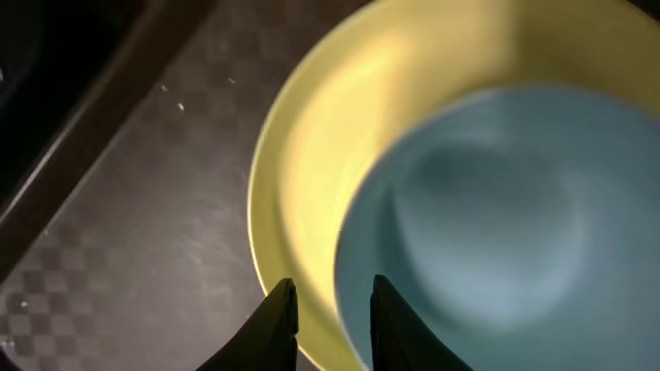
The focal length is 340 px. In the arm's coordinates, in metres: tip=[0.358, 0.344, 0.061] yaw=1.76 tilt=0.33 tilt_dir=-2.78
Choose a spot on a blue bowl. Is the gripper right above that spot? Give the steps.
Blue bowl: pixel (502, 221)
Spot straight below the gripper: (335, 245)
Offset right in the picture ≈ 0.073 m
Offset up in the picture ≈ 0.015 m
Picture right, in the arm's axes = (cos(yaw), sin(yaw)) = (cos(1.76), sin(1.76)) = (-0.188, 0.982)
Picture up, in the arm's axes = (-sin(yaw), cos(yaw)) = (-0.982, -0.188)
Move = offset right × picture right + offset up × picture up = 0.073 × (-0.188, 0.982) + 0.015 × (-0.982, -0.188) = (-0.028, 0.069) m
Goal = tip + move = (0.358, 0.344) + (-0.028, 0.069) = (0.330, 0.413) m
Length of the move = √((-0.028)² + 0.069²) = 0.074 m
Lined up (within 0.02 m)? 0.074 ≥ 0.02, so no
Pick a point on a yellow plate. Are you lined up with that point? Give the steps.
Yellow plate: pixel (416, 52)
Spot straight below the gripper: (335, 245)
Offset right in the picture ≈ 0.034 m
Offset up in the picture ≈ 0.085 m
Picture right, in the arm's axes = (cos(yaw), sin(yaw)) = (cos(1.76), sin(1.76)) = (-0.188, 0.982)
Picture up, in the arm's axes = (-sin(yaw), cos(yaw)) = (-0.982, -0.188)
Move = offset right × picture right + offset up × picture up = 0.034 × (-0.188, 0.982) + 0.085 × (-0.982, -0.188) = (-0.090, 0.017) m
Goal = tip + move = (0.358, 0.344) + (-0.090, 0.017) = (0.268, 0.361) m
Length of the move = √((-0.090)² + 0.017²) = 0.092 m
Lined up (within 0.02 m)? 0.092 ≥ 0.02, so no
